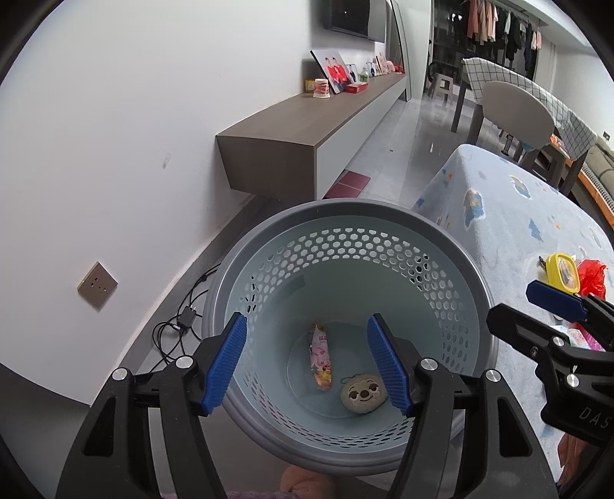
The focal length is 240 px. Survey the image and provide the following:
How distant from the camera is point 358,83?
0.96 m

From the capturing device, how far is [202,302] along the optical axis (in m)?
0.69

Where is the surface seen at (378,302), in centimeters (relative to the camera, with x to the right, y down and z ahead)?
(10.8, 6.8, 34.2)

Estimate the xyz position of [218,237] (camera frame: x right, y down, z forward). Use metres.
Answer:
(-0.306, -0.066, 0.765)

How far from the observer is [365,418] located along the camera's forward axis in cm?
29.7

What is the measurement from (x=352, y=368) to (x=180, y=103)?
0.70m

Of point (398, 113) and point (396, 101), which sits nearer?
point (398, 113)

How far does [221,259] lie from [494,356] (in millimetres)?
808

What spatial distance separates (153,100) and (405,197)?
3.363ft

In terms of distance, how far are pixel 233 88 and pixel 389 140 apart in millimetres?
1190

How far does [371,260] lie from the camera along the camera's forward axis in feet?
1.01

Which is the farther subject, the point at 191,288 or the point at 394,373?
the point at 191,288

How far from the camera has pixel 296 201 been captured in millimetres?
663

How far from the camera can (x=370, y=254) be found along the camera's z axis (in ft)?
0.99

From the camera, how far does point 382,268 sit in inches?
12.08

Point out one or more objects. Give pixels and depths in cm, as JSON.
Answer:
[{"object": "perforated grey bin", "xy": [345, 214], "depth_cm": 26.6}, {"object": "pink snack wrapper", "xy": [320, 361], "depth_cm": 36.9}, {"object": "round face-printed plush", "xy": [358, 395], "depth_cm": 31.5}]

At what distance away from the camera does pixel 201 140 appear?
552 mm

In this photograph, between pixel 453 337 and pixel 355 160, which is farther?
pixel 355 160
